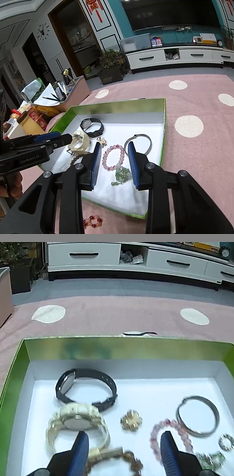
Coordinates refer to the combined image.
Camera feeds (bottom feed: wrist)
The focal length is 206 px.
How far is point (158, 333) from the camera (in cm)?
37.2
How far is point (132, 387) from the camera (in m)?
0.275
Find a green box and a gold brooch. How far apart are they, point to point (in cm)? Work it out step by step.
Green box: pixel (3, 412), depth ≈ 15.6 cm
Gold brooch: pixel (131, 420), depth ≈ 22.9 cm
Gap in the image plane ≈ 11.6 cm
Depth gap = 22.9 - 15.6 = 7.3 cm
Distance = √(gap in the image plane² + depth gap²) = √(11.6² + 7.3²) = 13.7 cm
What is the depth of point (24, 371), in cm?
21.9
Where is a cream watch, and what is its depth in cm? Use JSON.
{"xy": [76, 422], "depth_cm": 20.3}
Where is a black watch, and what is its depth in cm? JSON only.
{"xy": [87, 385], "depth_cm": 26.7}
